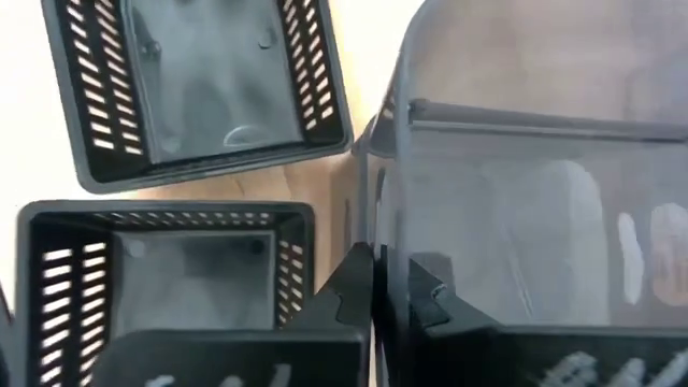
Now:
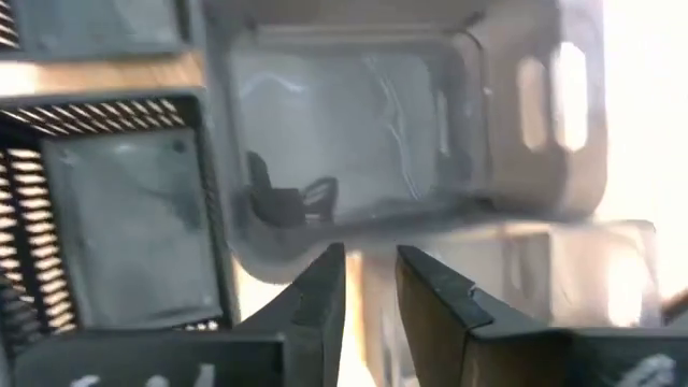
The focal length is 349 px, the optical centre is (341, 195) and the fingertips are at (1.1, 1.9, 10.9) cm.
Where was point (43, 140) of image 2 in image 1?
[114, 230]
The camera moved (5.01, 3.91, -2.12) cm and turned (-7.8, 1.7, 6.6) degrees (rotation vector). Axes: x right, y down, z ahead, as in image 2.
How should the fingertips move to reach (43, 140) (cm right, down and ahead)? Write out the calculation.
Same point in image 1: (114, 230)
Lens distortion: small
Without the rotation = (114, 230) rotated by (7.8, -1.7, -6.6) degrees = (104, 209)
Disparity in y = 209 − 140 = 69 px
Pixels from centre = 209 − 195 = 14 px
Depth = (focal length × move down − pixels from centre × move ahead) ÷ disparity = (349 × 3.91 − 14 × (-2.12)) ÷ 69 = (1364.59 − (-29.68)) ÷ 69 = 1394.27 ÷ 69 = 20.2 cm
Right of the camera ≈ -17.5 cm
Down from the camera ≈ -3.2 cm
Offset = (right, down, depth) − fingertips = (-17.5, -3.2, 20.2) − (1.1, 1.9, 10.9) = (-18.6, -5.1, 9.3) cm
If I closed now, would that point be between the fingertips? no
